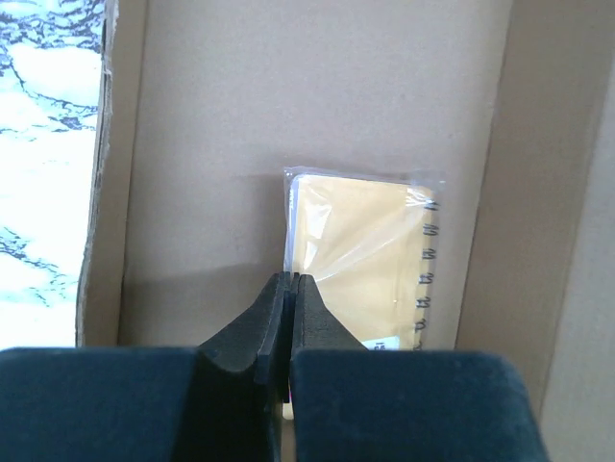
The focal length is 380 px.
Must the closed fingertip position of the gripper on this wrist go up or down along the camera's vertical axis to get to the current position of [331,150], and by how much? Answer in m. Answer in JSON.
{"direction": "up", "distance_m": 0.061}

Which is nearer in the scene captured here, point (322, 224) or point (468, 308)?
point (322, 224)

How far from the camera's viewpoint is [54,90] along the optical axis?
0.511 feet

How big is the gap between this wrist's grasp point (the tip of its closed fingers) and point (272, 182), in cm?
5.6

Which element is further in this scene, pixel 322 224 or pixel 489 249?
pixel 489 249

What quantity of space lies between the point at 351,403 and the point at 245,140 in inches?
6.31

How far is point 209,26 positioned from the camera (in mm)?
166

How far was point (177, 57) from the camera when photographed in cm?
16.5

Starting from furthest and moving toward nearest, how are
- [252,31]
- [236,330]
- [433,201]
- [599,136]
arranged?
[433,201] > [252,31] > [599,136] > [236,330]

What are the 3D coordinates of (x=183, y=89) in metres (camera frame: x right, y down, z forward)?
(-0.057, -0.065, 0.167)

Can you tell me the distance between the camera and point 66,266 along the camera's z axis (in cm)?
16.5

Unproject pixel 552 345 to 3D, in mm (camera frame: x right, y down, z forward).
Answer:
(103, 47, 159)

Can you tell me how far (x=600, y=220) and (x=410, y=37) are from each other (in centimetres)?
12.1

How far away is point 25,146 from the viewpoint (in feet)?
0.511

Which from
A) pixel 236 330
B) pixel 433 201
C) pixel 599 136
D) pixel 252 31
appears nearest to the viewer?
pixel 236 330

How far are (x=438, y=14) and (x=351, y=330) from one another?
16.4cm

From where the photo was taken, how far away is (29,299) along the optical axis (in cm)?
16.3

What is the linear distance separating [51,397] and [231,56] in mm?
169

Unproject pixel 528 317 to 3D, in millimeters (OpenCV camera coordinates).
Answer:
(100, 37, 172)

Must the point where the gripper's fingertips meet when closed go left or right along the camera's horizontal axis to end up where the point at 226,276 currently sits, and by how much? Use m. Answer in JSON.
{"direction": "left", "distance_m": 0.034}

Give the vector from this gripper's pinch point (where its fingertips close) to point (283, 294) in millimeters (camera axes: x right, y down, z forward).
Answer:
(-2, -1, -32)

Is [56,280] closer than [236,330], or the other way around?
[236,330]

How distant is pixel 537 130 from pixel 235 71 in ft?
0.472

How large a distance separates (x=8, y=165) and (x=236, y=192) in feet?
0.310

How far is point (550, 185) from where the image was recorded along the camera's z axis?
0.167 meters

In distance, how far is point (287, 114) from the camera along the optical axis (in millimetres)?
179

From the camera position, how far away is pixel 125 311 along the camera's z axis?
173mm
